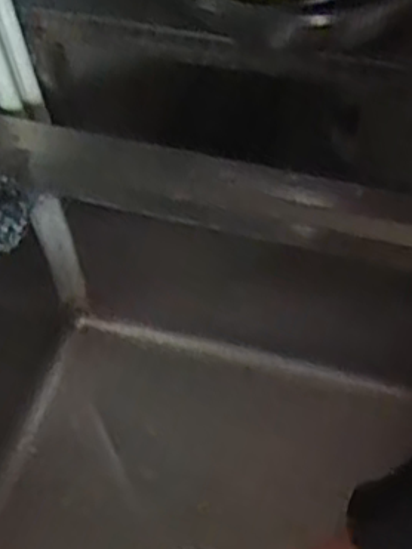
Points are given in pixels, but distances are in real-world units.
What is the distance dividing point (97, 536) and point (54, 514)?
4.9 centimetres

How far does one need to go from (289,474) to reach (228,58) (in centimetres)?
37.4

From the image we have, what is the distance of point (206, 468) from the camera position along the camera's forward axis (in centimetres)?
82.1

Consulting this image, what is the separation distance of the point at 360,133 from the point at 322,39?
28.9cm

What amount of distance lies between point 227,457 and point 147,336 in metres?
0.14

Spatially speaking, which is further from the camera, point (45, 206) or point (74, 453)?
point (74, 453)

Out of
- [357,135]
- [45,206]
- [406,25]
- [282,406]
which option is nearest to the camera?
[406,25]

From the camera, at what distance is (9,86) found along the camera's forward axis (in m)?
0.84

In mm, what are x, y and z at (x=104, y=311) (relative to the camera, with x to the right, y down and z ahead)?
(-97, 35, 897)

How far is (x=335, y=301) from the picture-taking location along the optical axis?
76.8 centimetres

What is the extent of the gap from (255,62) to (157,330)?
0.27 m

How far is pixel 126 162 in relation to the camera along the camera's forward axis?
775 mm

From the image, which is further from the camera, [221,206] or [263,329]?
[263,329]

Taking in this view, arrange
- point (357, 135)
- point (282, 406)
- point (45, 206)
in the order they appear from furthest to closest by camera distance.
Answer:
point (357, 135) > point (282, 406) > point (45, 206)

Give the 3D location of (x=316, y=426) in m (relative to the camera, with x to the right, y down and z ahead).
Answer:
(0.103, 0.141, 0.845)

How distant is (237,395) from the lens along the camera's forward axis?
2.819 feet

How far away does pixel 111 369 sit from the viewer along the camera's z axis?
886 millimetres

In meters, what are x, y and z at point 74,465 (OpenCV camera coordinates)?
(-0.120, 0.177, 0.869)

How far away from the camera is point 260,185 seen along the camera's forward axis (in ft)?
2.45

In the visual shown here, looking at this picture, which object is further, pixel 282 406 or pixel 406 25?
pixel 282 406

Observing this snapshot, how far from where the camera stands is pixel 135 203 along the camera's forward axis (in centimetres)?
75.5

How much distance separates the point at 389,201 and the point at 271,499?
28.3 centimetres

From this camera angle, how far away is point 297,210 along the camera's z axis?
74.0 cm
